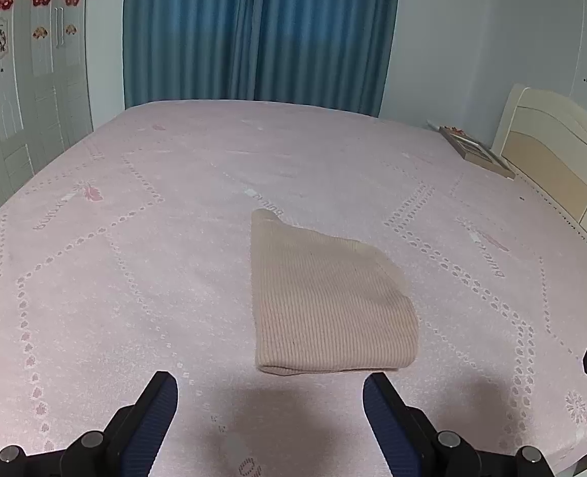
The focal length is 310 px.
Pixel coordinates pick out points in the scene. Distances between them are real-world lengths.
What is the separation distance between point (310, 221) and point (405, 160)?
2.163ft

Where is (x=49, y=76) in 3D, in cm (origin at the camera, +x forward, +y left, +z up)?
(145.0, 157.2, 119.9)

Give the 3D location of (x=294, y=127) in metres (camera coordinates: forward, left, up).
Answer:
(1.200, -0.009, 0.442)

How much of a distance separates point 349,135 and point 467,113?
164.0cm

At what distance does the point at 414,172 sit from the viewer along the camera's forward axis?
0.987 meters

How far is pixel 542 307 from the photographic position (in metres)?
0.523

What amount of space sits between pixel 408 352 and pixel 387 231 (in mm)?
304

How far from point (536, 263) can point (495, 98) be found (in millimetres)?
1783

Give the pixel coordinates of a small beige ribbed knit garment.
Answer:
[329, 301]

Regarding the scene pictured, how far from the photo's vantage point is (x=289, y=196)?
687mm

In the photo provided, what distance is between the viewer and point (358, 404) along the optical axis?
0.314m

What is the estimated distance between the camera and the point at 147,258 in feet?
1.561

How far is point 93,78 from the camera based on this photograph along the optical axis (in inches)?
76.19

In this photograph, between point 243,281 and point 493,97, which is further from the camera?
point 493,97

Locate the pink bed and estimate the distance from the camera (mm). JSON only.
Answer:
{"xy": [98, 268], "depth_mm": 446}

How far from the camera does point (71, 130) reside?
72.62 inches

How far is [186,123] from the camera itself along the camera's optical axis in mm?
1143

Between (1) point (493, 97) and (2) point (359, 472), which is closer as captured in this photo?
(2) point (359, 472)

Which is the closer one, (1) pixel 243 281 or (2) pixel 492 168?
(1) pixel 243 281
